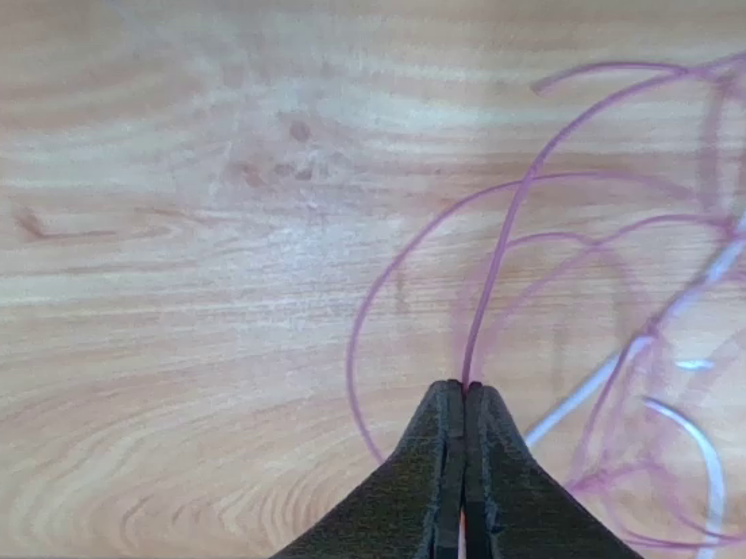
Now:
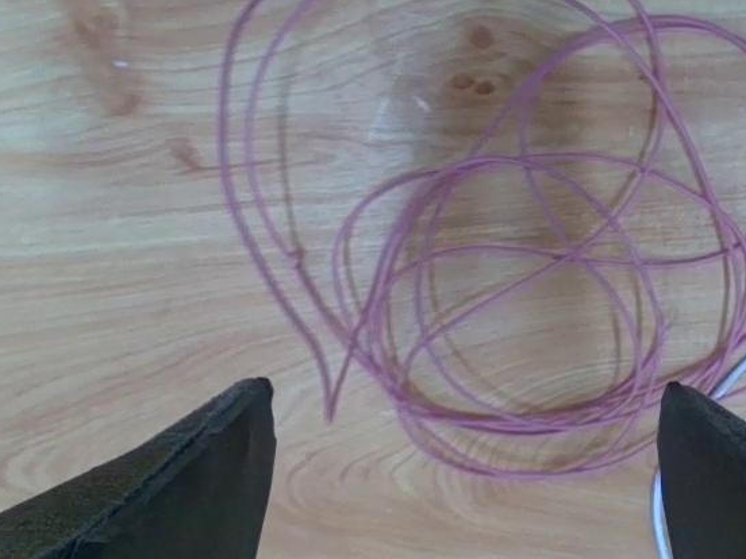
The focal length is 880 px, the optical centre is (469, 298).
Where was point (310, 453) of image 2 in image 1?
[143, 497]
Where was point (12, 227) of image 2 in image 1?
out of view
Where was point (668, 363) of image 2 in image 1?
hidden
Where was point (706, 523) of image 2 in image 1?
on the gripper
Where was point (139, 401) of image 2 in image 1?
out of view
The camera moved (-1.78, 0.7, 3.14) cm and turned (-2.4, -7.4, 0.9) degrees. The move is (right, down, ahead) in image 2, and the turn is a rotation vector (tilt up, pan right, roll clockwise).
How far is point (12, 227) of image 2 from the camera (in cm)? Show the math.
In image 1: out of view, so can't triangulate
Depth ≈ 22.9 cm
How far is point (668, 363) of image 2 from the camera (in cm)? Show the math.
In image 1: hidden, so can't triangulate
Depth ≈ 22.0 cm
